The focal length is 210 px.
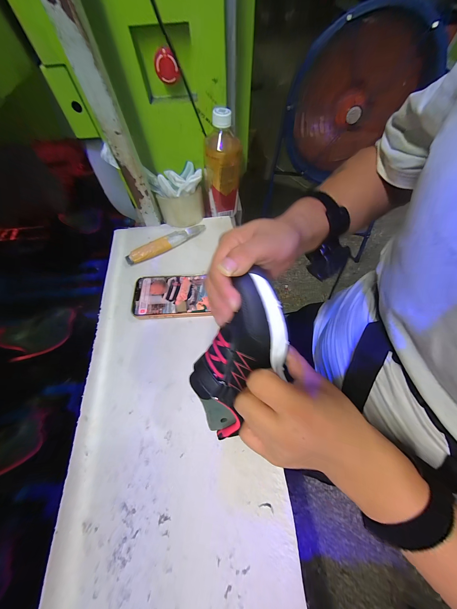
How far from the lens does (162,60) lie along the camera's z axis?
30.7 centimetres

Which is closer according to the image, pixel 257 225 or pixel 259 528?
pixel 257 225

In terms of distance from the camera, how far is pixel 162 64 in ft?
1.017

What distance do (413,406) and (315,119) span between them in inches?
63.63

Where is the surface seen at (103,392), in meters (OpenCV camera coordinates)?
(-0.182, 0.128, 0.301)

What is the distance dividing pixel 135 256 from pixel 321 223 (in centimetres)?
32.6

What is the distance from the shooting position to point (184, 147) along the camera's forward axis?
415mm

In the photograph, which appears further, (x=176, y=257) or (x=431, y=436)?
(x=176, y=257)

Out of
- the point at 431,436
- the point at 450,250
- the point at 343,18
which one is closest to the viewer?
the point at 450,250

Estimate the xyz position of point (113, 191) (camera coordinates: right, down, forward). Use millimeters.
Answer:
(-243, -240, 440)

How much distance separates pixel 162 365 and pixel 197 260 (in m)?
0.212

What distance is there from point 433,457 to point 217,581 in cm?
26.2

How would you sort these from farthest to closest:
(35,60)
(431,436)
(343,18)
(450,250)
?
(343,18)
(35,60)
(431,436)
(450,250)

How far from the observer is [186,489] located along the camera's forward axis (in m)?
0.252

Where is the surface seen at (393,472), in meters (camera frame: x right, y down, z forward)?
(0.135, 0.138, 0.170)

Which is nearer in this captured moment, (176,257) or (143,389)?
(143,389)

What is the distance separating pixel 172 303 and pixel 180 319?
3.1 cm

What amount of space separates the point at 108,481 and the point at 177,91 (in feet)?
1.937

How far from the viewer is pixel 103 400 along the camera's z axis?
0.972 ft

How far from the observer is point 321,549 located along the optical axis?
2.388 feet

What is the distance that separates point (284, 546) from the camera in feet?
0.744

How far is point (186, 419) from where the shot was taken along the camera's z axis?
0.288 m

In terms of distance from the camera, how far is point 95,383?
30.6 cm
